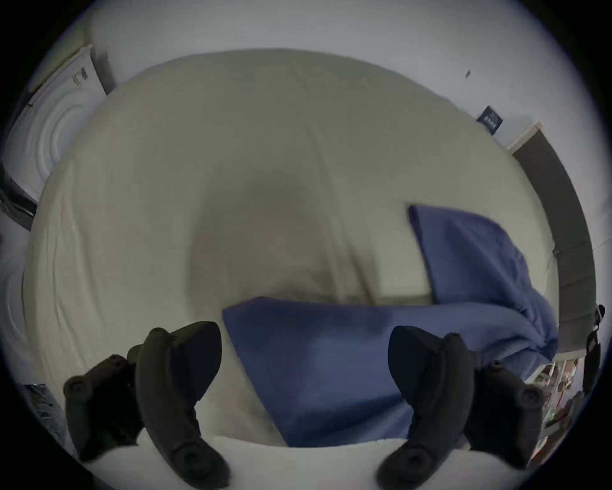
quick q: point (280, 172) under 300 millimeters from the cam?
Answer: yes
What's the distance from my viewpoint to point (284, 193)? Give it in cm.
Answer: 14.5 centimeters, roughly.
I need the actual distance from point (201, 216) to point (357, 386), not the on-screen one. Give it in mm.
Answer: roughly 180 millimeters
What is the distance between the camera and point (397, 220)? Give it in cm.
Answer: It's about 15.5 centimeters away.
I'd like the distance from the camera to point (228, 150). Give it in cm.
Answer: Roughly 15.4 centimeters.
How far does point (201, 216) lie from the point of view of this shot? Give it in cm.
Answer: Close to 12.9 centimeters.
